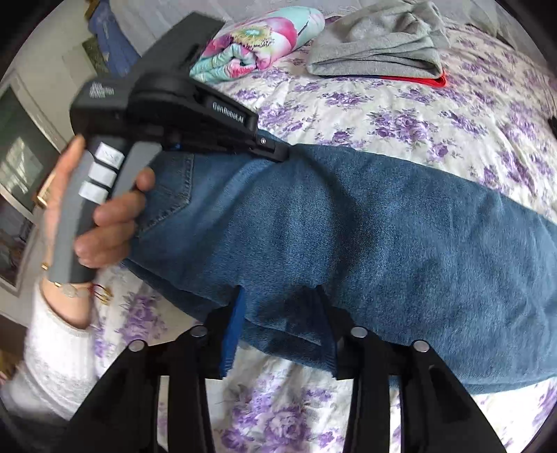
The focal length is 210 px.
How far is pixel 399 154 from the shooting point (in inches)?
6.43

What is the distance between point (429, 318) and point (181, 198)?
0.689ft

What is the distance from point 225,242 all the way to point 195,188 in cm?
7.1

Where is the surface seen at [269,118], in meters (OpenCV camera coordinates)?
(-0.014, -0.154, 0.246)

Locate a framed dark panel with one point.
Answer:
(21, 163)

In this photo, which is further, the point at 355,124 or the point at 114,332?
the point at 355,124

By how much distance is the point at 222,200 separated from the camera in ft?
0.574

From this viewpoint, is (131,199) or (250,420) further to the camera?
(131,199)

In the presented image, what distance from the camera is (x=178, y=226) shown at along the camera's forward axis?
0.559 feet

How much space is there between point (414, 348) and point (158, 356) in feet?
0.322

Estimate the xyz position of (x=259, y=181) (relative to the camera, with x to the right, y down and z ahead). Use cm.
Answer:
(-1.7, -4.7, 17.2)

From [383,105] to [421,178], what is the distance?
0.152 meters

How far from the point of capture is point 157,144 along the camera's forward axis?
0.401 feet

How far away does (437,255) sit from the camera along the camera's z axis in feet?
0.318

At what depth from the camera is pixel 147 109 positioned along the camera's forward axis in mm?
83

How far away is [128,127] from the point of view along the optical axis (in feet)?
0.304

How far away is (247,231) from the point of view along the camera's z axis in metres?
0.151

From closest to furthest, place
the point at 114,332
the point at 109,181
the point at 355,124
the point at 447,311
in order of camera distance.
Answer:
the point at 447,311, the point at 109,181, the point at 114,332, the point at 355,124
